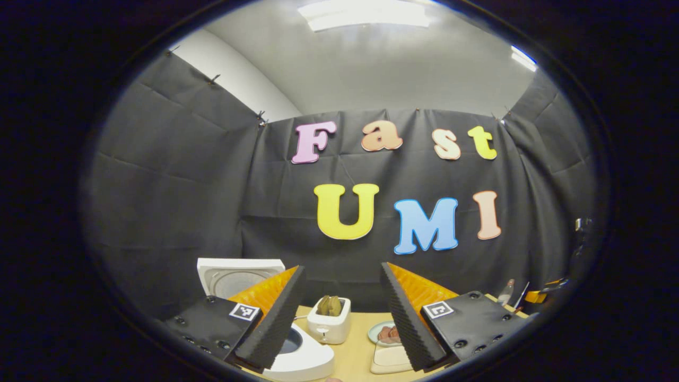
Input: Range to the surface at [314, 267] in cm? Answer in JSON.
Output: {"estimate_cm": 84.5}
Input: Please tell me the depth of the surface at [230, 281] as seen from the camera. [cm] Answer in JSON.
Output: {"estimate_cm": 33.5}
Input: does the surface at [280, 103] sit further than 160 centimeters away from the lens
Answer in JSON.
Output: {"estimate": true}
